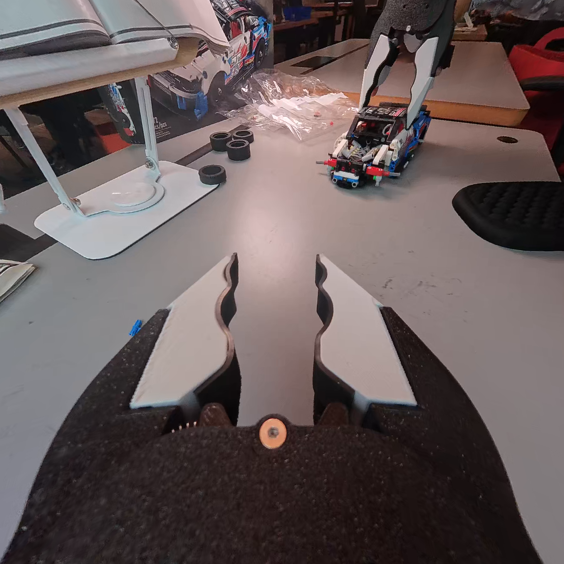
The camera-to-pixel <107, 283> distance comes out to 10.1 in.
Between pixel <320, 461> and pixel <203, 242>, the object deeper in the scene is pixel <203, 242>.
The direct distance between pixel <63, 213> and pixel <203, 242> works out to 8.6 in.
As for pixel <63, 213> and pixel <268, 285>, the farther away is pixel <63, 213>.
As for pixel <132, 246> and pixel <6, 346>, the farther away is pixel <132, 246>.
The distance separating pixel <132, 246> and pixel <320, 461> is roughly 12.8 in.
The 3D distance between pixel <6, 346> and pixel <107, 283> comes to 3.6 in.
